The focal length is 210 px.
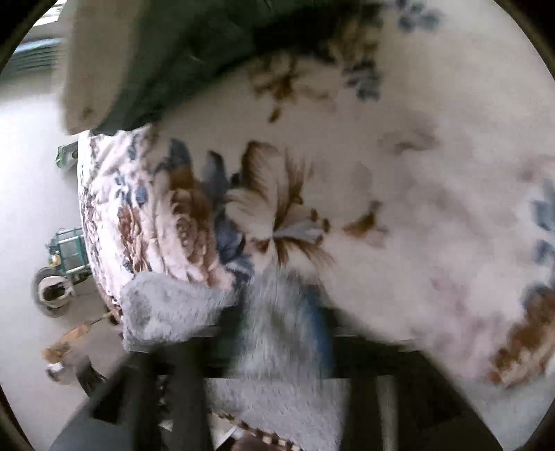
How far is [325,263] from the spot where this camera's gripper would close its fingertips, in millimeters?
51

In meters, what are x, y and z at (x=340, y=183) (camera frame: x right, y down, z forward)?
(0.047, -0.035, 0.145)

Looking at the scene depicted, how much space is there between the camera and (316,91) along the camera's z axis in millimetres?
136

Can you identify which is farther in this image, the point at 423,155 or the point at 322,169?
the point at 322,169

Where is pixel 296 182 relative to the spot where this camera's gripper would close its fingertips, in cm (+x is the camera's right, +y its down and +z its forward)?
(1.6, -7.6, 3.2)

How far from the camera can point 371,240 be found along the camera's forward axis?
0.14 m

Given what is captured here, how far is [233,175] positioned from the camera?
0.630ft

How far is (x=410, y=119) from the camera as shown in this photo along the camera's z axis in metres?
0.11

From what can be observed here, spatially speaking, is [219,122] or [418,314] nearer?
[418,314]

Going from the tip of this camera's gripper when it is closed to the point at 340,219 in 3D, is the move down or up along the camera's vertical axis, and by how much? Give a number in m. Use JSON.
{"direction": "up", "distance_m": 0.046}

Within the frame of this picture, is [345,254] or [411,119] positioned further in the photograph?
[345,254]

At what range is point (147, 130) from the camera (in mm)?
259

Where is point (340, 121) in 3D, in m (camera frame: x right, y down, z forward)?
(0.047, -0.081, 0.134)

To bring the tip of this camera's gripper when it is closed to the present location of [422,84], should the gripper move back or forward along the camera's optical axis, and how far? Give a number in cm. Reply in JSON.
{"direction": "back", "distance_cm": 3.4}

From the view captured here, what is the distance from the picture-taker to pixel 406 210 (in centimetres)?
12.4

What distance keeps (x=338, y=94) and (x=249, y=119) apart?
0.08m

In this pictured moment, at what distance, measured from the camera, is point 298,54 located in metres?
0.13

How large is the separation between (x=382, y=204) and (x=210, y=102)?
19.1cm

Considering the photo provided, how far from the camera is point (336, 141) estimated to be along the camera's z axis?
13.9 centimetres

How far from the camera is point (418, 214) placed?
0.12 metres

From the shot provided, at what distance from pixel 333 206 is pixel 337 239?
0.080 ft

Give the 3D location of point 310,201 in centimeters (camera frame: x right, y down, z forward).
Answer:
(2.7, -2.4, 15.9)

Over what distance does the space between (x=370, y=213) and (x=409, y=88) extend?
99 mm

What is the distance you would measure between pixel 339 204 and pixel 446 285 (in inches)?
4.06

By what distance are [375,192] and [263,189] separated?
9.2 cm
